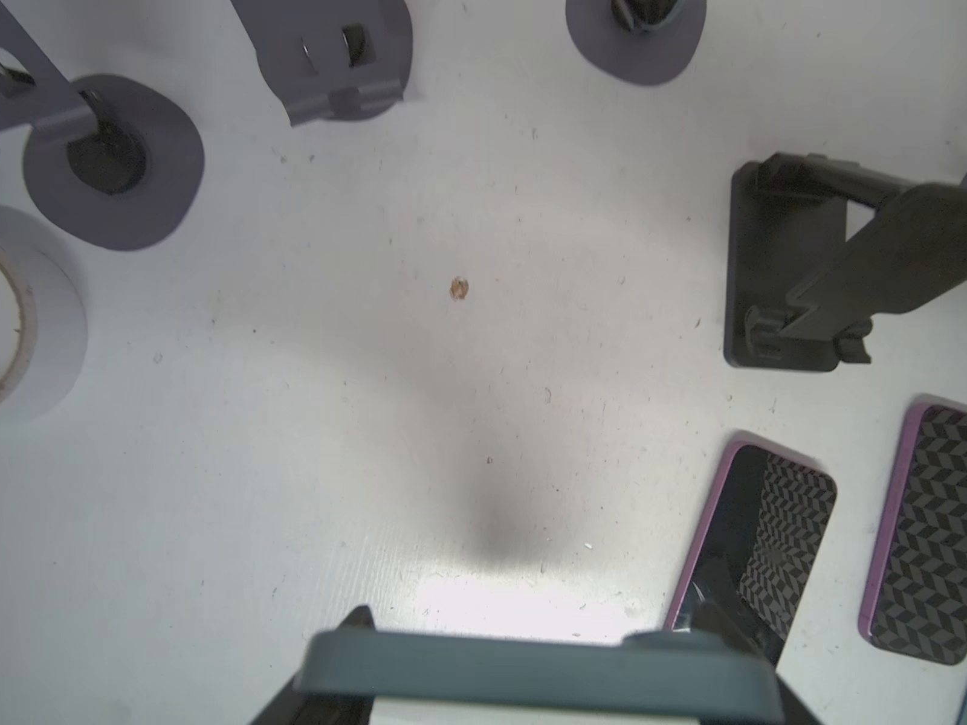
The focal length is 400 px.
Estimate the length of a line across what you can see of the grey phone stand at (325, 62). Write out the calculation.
Actual size: about 8.2 cm
Edge pixels: (258, 62), (410, 62)
Size in pixels = 410 - 258 = 152 px
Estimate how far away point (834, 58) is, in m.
0.257
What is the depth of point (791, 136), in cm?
25.4
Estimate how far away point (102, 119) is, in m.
0.208
